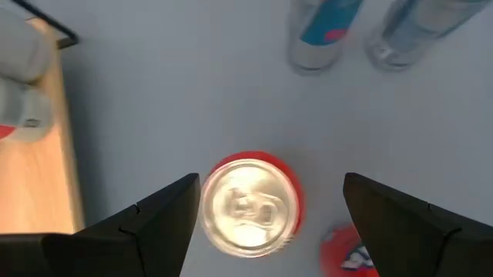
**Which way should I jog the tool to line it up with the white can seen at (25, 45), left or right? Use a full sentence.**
To bring the tool in line with the white can seen at (25, 45), nudge it left.

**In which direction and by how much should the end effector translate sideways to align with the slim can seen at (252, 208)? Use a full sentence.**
The left/right gap between the gripper fingers and the slim can seen at (252, 208) measures 0.3 inches to the left.

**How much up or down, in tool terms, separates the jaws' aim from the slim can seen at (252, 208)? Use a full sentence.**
From the hand camera's perspective, the slim can seen at (252, 208) is offset from the gripper centerline by 1.0 inches down.

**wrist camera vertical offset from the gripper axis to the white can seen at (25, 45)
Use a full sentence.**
In tool coordinates, the vertical delta from the gripper's pointing axis to the white can seen at (25, 45) is 2.4 inches up.

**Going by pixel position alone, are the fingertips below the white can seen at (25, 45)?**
Yes.

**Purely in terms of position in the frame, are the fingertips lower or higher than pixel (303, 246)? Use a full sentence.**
The fingertips are higher in the frame.

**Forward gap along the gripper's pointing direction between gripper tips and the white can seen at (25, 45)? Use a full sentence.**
Counting only the direction the gripper points, the white can seen at (25, 45) is ahead of the jaw tips by 5.7 inches.

